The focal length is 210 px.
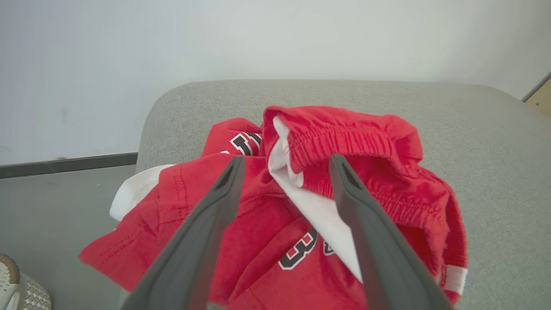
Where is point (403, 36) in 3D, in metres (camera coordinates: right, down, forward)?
(0.299, -0.276, 0.488)

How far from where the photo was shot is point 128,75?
44.5 cm

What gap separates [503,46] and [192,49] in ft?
2.71

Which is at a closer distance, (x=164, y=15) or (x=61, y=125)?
(x=164, y=15)

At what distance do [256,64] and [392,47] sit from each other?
1.086 feet

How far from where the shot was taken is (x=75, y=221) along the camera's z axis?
0.50 meters

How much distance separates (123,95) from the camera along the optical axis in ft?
1.58

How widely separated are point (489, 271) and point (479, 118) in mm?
317

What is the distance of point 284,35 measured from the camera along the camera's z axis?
44.1 centimetres

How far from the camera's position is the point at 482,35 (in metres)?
0.52

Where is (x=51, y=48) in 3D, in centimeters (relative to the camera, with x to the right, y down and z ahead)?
(-41.6, -19.8, 37.1)

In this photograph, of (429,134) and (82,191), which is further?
(82,191)

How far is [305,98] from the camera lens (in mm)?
373

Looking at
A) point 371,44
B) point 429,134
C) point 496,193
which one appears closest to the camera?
point 496,193

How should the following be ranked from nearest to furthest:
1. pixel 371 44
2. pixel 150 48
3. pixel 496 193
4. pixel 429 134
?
pixel 496 193
pixel 429 134
pixel 150 48
pixel 371 44

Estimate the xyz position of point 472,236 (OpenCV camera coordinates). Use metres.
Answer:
(0.235, 0.098, 0.246)

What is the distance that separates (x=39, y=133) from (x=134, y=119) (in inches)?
9.47

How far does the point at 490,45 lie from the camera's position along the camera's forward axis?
0.55 metres

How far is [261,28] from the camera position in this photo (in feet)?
1.38

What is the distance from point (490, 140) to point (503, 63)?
19.52 inches

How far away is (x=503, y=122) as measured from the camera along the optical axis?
16.18 inches

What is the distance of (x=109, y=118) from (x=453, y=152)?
73.0 centimetres

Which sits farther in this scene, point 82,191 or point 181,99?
point 82,191
